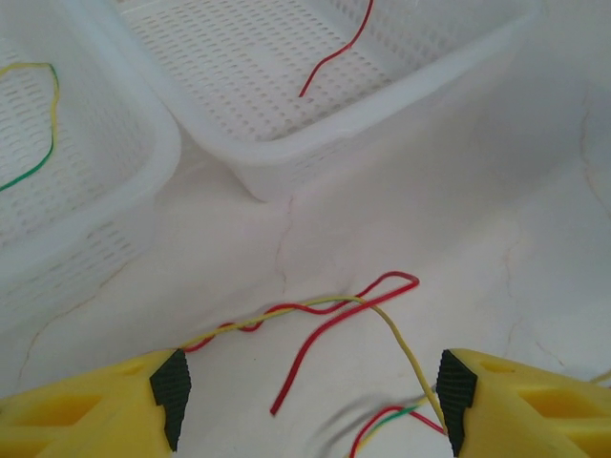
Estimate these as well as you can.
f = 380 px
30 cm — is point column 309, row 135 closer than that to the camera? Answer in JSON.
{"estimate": true}
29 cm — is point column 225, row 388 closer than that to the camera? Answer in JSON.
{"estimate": true}
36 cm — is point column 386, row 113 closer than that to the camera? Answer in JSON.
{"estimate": true}
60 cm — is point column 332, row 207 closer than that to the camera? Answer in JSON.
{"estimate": true}
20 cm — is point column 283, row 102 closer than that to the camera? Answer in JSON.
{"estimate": false}
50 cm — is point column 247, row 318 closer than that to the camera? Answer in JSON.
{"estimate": true}
